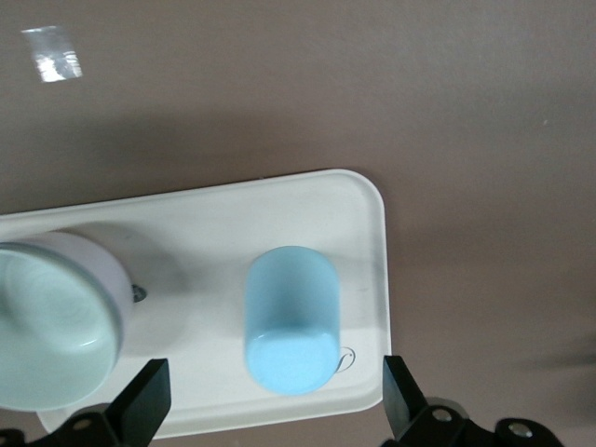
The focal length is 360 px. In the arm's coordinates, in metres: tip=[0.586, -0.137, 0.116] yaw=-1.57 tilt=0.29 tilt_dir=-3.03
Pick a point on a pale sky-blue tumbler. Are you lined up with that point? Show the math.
Pale sky-blue tumbler: pixel (291, 318)
Going straight down, the gripper lands at: (280, 307)
Error right in the picture: about 0.007 m
Error up in the picture: about -0.001 m
Picture right, in the arm's axes = (cos(yaw), sin(yaw)) = (cos(-1.57), sin(-1.57)) = (0.001, -1.000)
Picture up, in the arm's axes = (-sin(yaw), cos(yaw)) = (1.000, 0.001)
Move = error right * picture right + error up * picture up = 0.007 * (0.001, -1.000) + (-0.001) * (1.000, 0.001) = (-0.001, -0.007) m
New position = tip + move = (0.586, -0.137) + (-0.001, -0.007) = (0.585, -0.144) m
Length of the move = sqrt((-0.001)^2 + (-0.007)^2) = 0.007 m
Lined up (within 0.02 m)? 0.007 < 0.02, so yes
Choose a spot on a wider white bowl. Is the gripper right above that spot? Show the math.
Wider white bowl: pixel (52, 331)
Going straight down, the gripper lands at: (280, 307)
Error right in the picture: about -0.176 m
Error up in the picture: about -0.053 m
Picture right, in the arm's axes = (cos(yaw), sin(yaw)) = (cos(-1.57), sin(-1.57)) = (0.001, -1.000)
Picture up, in the arm's axes = (-sin(yaw), cos(yaw)) = (1.000, 0.001)
Move = error right * picture right + error up * picture up = -0.176 * (0.001, -1.000) + (-0.053) * (1.000, 0.001) = (-0.053, 0.176) m
New position = tip + move = (0.586, -0.137) + (-0.053, 0.176) = (0.533, 0.039) m
Length of the move = sqrt((-0.053)^2 + 0.176^2) = 0.184 m
Lined up (within 0.02 m)? 0.184 >= 0.02, so no
